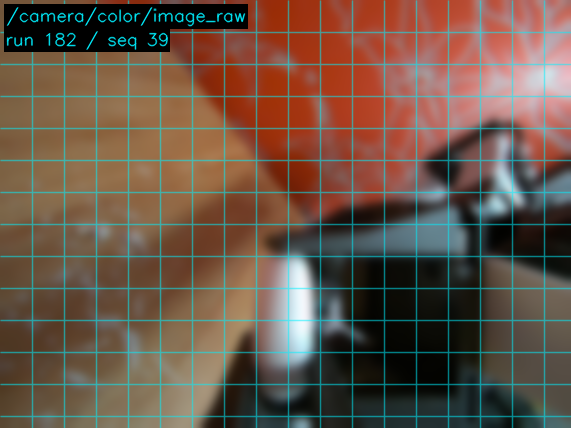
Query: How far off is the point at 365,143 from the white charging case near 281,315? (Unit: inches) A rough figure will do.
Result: 28 inches.
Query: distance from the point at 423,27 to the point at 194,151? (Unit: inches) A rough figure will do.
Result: 24 inches.
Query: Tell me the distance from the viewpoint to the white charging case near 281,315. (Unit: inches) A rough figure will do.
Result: 3 inches.
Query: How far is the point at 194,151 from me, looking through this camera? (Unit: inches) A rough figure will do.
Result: 20 inches.
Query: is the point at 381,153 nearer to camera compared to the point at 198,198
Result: No.
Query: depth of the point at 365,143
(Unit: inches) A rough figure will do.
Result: 28 inches.
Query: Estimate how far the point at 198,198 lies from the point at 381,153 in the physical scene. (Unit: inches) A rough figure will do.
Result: 21 inches.
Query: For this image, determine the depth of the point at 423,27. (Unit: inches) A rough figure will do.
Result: 23 inches.
